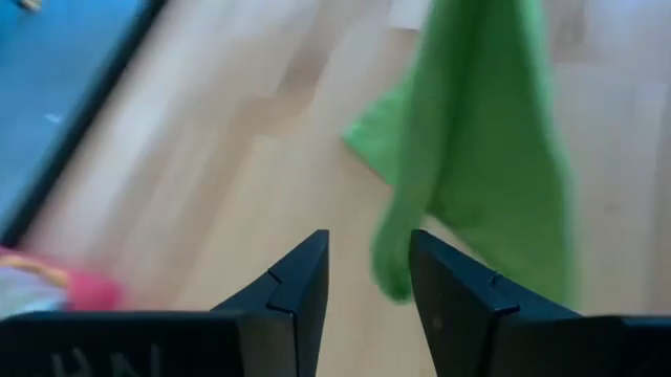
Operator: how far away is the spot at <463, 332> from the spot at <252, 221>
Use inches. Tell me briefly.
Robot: About 12.0 in, straight-line.
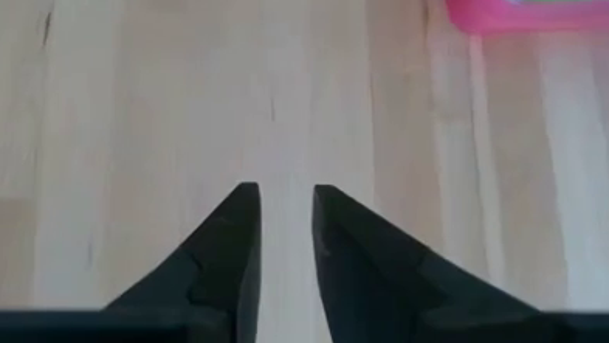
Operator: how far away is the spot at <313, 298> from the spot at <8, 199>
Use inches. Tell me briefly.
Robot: About 8.5 in, straight-line.
